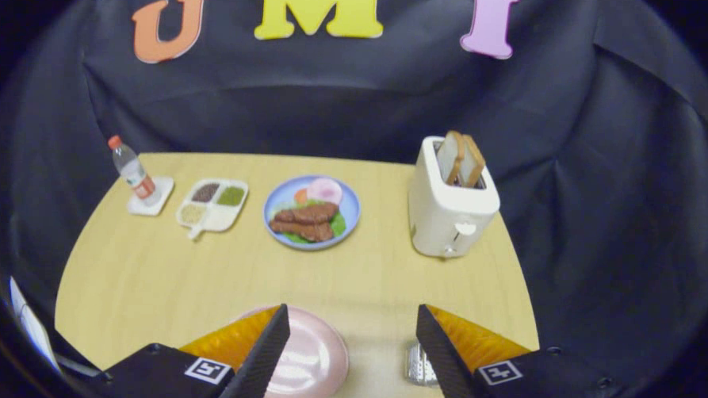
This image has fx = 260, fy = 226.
<question>Next, the distance between the spot at (383, 220) and the toaster located at (451, 209). I need it in centimetres.</question>
<answer>19.5 centimeters.</answer>
<question>Next, the distance between the spot at (543, 265) and the divided tray located at (212, 204). I need it in centimetres.</question>
<answer>110.1 centimeters.</answer>
<question>Next, the distance between the pink plate located at (312, 360) and the worktop located at (166, 277). I need it in centimetres.</question>
<answer>33.2 centimeters.</answer>
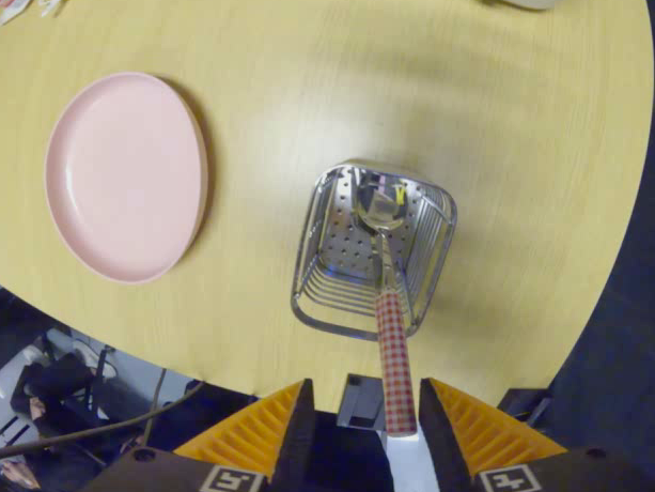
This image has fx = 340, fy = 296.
<question>Next, the distance between the round wooden table located at (367, 50) and the pink plate located at (126, 173). I need it in centimetres.</question>
<answer>24.8 centimeters.</answer>
<question>Next, the distance between the spot at (228, 274) and the spot at (185, 211). I need it in centimetres.</question>
<answer>7.6 centimeters.</answer>
<question>Next, the distance between the spot at (299, 127) and the spot at (111, 119). I need it in centimetres.</question>
<answer>19.4 centimeters.</answer>
